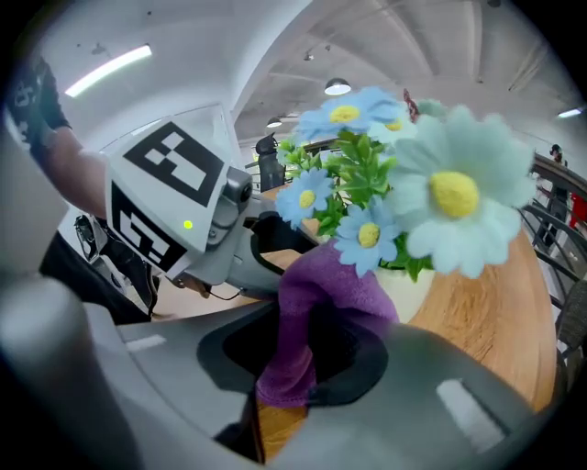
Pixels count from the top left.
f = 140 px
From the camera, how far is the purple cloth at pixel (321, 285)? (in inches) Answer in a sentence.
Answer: Looking through the camera, the purple cloth at pixel (321, 285) is about 3.5 inches away.
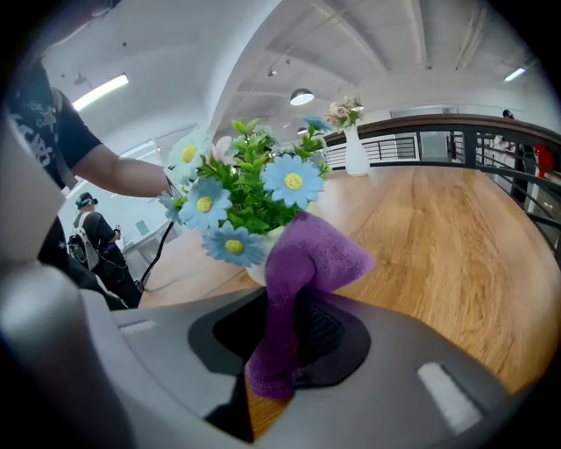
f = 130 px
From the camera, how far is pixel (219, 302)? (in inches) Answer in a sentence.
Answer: Looking through the camera, pixel (219, 302) is about 2.6 inches away.
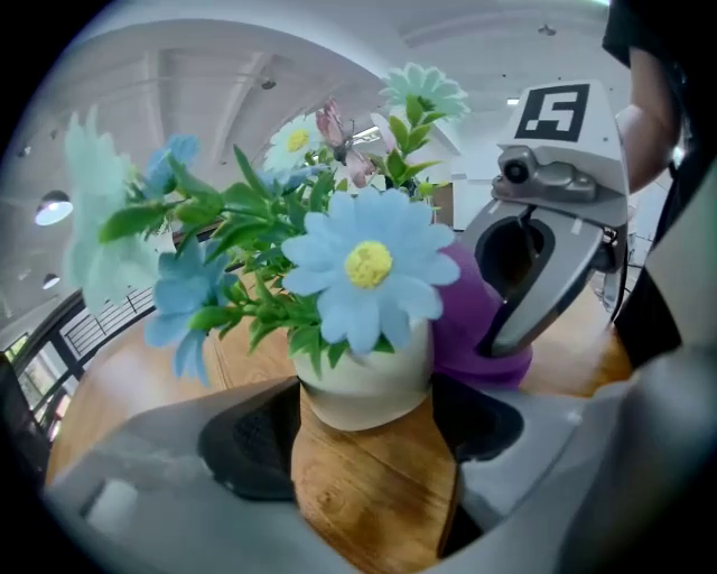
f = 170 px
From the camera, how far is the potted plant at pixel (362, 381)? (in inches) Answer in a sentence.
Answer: Looking through the camera, the potted plant at pixel (362, 381) is about 3.3 inches away.
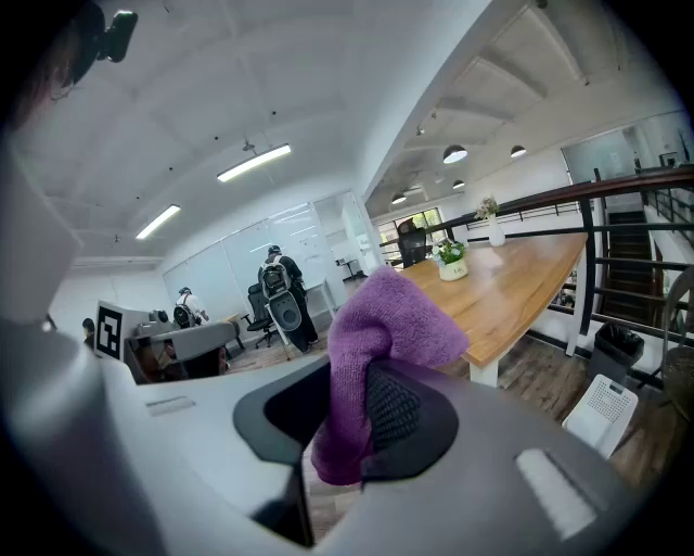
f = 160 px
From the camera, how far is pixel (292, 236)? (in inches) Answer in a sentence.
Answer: Looking through the camera, pixel (292, 236) is about 132.6 inches away.
